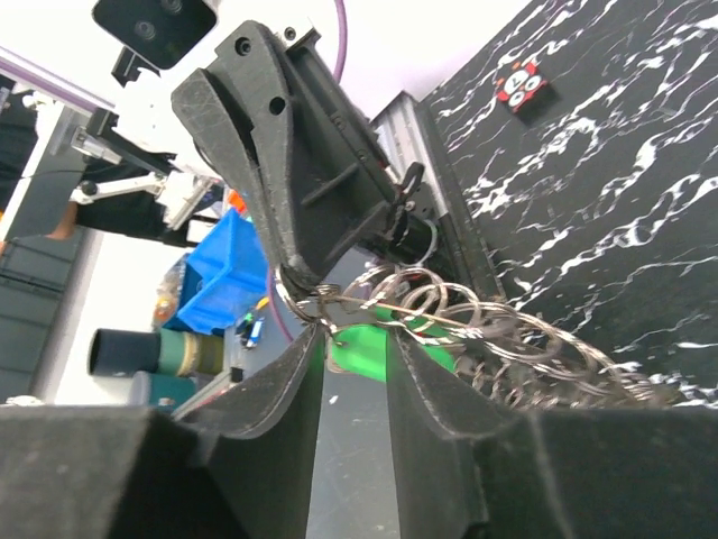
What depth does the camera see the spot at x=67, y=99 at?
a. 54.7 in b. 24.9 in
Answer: b.
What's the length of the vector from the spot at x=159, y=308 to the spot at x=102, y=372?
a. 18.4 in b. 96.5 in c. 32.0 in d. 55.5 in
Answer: a.
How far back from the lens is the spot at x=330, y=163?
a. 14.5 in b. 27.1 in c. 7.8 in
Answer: c.
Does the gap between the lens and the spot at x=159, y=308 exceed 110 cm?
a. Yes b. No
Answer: a.
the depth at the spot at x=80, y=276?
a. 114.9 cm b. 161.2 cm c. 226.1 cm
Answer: c.
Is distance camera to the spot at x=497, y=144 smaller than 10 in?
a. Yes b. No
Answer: b.
